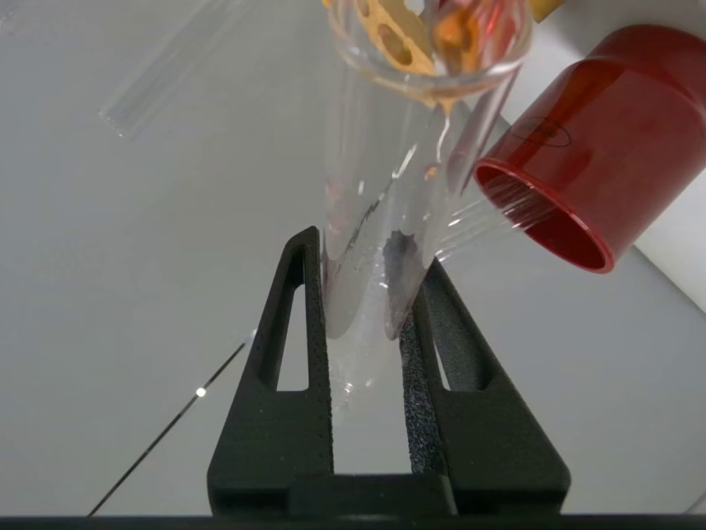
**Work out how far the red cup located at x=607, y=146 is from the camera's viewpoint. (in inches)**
7.7 in.

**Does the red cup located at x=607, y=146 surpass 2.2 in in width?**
Yes.

